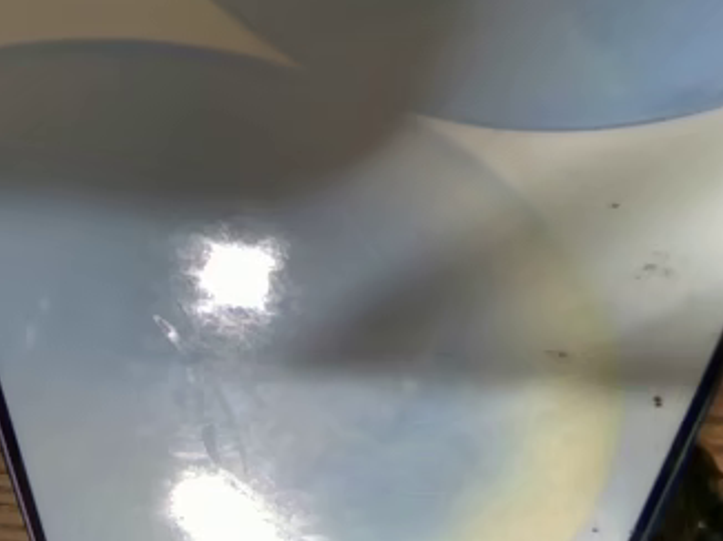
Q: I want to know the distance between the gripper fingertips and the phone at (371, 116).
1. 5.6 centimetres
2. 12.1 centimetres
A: 1
